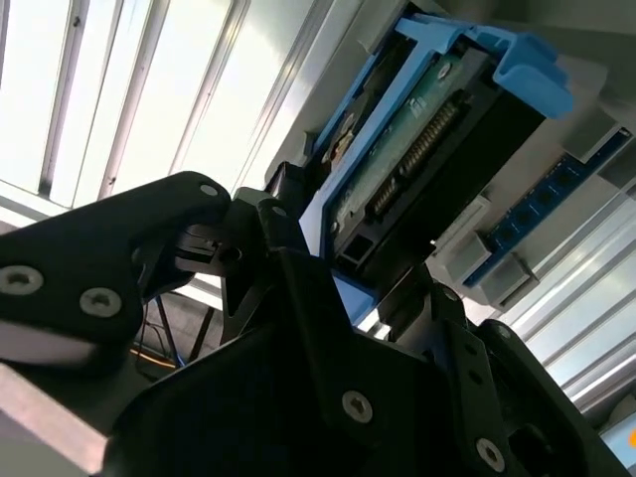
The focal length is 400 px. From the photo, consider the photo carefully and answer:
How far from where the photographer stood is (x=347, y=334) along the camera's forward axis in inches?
3.06

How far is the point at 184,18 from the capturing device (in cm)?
22.2

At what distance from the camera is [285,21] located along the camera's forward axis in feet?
0.728

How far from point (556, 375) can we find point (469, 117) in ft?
1.213

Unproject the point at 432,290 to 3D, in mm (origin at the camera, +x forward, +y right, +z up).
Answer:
(119, 35, -16)

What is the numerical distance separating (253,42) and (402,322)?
0.615ft

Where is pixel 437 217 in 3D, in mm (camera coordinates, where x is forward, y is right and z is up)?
(109, 34, 5)

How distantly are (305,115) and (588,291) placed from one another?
0.877 feet

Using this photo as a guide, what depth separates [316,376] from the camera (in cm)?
6.5

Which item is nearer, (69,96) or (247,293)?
(247,293)

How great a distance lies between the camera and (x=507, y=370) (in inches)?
4.12

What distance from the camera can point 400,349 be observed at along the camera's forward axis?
0.307 feet

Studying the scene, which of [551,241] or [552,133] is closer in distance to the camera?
[552,133]

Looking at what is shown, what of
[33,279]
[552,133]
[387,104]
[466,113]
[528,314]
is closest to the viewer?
[33,279]

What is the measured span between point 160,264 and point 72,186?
0.237m

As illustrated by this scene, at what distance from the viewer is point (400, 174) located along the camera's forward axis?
105mm

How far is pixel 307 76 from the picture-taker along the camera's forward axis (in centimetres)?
23.6

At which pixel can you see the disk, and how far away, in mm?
(417, 150), 102 mm
